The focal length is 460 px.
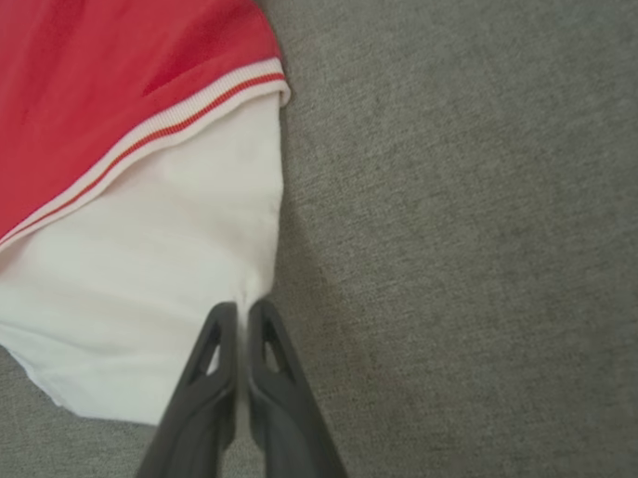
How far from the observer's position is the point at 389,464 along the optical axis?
113mm

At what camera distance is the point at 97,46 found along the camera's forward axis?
15.8cm

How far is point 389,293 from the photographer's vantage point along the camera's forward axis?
0.121m

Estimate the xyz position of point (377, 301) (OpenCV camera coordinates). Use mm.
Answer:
(15, 16, 122)

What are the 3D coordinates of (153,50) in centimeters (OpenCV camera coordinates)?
(-5.4, -6.2, 14.8)

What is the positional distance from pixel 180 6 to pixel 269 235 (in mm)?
80

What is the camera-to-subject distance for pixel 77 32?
0.529ft

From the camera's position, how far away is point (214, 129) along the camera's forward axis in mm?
141

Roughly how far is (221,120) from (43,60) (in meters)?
0.083

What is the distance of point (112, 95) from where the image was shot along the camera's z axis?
0.504 ft

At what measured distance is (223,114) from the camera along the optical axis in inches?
5.49

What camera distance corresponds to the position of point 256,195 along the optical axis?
0.451 ft

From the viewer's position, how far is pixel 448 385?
0.112 meters

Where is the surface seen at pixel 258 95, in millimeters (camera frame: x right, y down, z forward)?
(-18, -44, 139)

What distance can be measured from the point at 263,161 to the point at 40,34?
0.106 meters

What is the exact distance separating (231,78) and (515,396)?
11.5 centimetres
